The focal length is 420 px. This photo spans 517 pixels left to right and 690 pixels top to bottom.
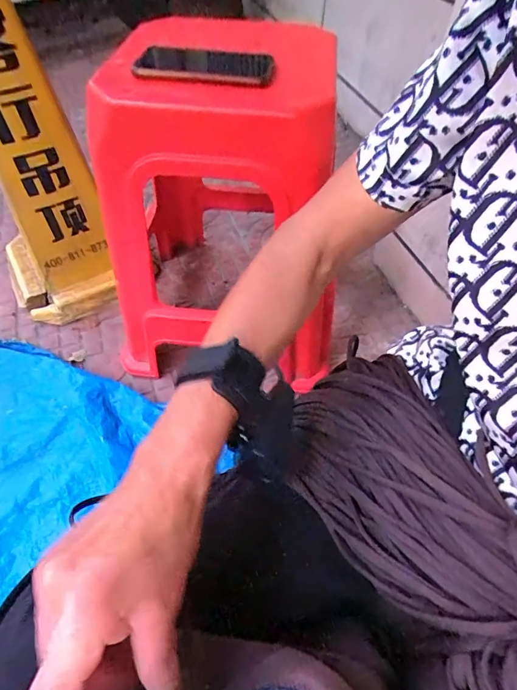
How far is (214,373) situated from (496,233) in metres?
0.168

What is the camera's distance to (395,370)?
376mm

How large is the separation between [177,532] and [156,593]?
26mm

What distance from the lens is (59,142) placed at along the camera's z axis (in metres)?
0.688

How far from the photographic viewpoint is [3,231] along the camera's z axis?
3.304 ft

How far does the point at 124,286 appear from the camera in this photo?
68.7 centimetres

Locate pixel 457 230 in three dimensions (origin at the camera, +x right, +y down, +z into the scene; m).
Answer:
(0.106, -0.061, 0.223)

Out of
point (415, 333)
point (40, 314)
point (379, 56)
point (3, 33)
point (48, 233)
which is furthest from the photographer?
point (379, 56)

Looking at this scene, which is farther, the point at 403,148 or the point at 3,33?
the point at 3,33

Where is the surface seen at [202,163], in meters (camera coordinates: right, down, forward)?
(-0.067, -0.216, 0.499)

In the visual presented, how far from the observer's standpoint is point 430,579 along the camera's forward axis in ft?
0.832

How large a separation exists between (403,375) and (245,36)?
0.562 m

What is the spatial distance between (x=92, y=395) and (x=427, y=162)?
0.637 metres

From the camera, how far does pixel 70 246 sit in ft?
2.699

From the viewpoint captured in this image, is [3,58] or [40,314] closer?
[3,58]

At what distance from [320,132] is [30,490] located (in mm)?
668

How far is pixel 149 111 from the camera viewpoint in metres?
0.481

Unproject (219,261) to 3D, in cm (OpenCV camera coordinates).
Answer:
(-9.5, -20.2, 101.1)

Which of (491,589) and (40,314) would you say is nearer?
(491,589)

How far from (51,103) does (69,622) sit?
73.2 centimetres

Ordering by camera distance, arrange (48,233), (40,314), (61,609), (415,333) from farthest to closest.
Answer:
(40,314) > (48,233) > (415,333) > (61,609)

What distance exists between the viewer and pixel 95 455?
669mm

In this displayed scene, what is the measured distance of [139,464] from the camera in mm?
223
